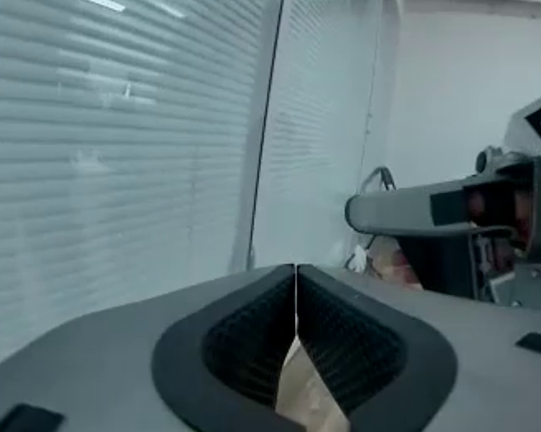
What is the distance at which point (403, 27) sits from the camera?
75.23 inches

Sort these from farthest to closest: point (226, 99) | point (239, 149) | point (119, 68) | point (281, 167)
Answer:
1. point (281, 167)
2. point (239, 149)
3. point (226, 99)
4. point (119, 68)

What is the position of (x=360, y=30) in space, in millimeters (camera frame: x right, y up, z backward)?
(420, 851, -896)

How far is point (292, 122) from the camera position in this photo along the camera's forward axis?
642mm

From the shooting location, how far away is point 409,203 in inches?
5.58

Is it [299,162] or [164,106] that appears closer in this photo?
[164,106]

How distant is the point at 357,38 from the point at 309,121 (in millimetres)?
592

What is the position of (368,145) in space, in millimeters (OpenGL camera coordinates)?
(637, 435, -1486)

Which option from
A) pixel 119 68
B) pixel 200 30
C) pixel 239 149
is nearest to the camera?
pixel 119 68

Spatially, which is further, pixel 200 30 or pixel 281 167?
pixel 281 167

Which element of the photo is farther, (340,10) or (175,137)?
(340,10)

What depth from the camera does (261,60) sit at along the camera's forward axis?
0.463m

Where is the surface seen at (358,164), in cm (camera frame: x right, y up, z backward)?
(50.9, 28.6, -135.6)

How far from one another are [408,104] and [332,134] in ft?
6.061

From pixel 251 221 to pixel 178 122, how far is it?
31.8 centimetres

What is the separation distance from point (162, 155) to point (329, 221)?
889 mm

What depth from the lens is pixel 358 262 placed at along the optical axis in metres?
1.604

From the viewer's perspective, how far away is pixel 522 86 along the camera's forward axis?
156.0 centimetres

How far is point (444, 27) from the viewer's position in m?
1.731

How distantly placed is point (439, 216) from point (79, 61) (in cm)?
37.8

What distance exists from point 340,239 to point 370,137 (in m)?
0.699

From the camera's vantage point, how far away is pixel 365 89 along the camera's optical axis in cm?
116.9

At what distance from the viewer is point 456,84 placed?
1863 mm
